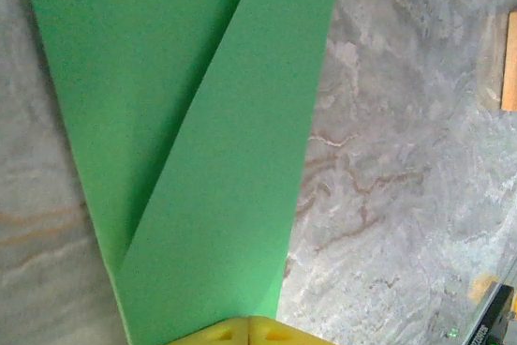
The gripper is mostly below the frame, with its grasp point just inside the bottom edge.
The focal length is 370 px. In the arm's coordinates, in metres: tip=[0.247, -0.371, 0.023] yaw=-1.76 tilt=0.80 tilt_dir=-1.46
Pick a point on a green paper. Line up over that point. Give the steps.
Green paper: at (204, 263)
Going straight down, the gripper lands at: (226, 325)
Gap right in the image ≈ -0.013 m
Gap up in the image ≈ 0.025 m
Image right, in the arm's axes = (cos(yaw), sin(yaw)) = (cos(-1.76), sin(-1.76)) = (-0.188, -0.982)
Image up, in the arm's axes = (-sin(yaw), cos(yaw)) = (0.982, -0.188)
Move = gap right · image right + gap up · image up = -0.013 · (-0.188, -0.982) + 0.025 · (0.982, -0.188) = (0.027, 0.008) m
Goal = tip + move = (0.247, -0.371) + (0.027, 0.008) = (0.274, -0.363) m
Length of the move = √(0.027² + 0.008²) = 0.028 m
Lined up already (within 0.02 m)? 0.028 ≥ 0.02, so no
